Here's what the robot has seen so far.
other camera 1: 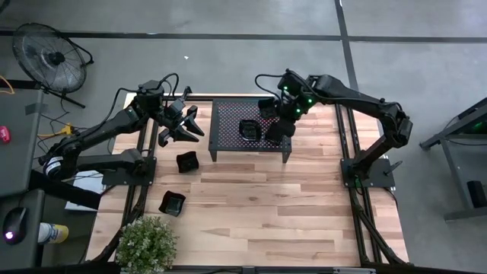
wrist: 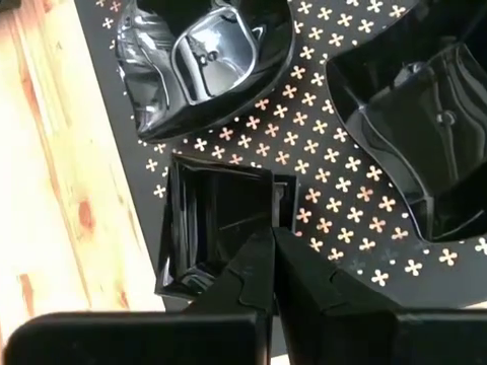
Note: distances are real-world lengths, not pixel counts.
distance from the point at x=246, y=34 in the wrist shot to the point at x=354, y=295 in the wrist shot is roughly 0.145 meters
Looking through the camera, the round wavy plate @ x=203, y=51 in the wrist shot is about 0.174 meters away.
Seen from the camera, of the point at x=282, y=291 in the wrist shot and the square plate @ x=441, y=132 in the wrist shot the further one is the square plate @ x=441, y=132 in the wrist shot.
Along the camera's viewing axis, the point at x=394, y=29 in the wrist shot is 0.142 meters out.
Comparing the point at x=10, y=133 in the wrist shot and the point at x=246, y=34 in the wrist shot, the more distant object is the point at x=10, y=133 in the wrist shot.
